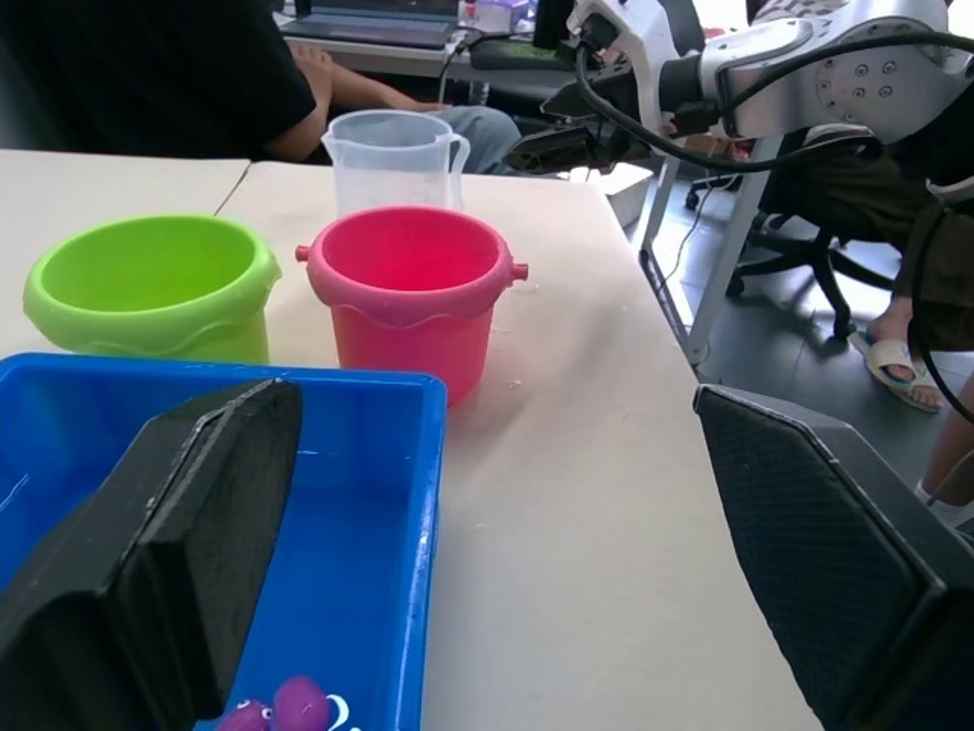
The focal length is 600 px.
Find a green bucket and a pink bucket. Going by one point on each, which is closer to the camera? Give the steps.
Green bucket: at (190, 305), depth ≈ 29.5 cm
Pink bucket: at (411, 277), depth ≈ 41.1 cm
Compare the depths: 29.5 < 41.1
Closer to the camera: green bucket
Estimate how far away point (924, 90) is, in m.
0.307
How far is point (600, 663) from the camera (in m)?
0.262
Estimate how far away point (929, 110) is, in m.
0.312
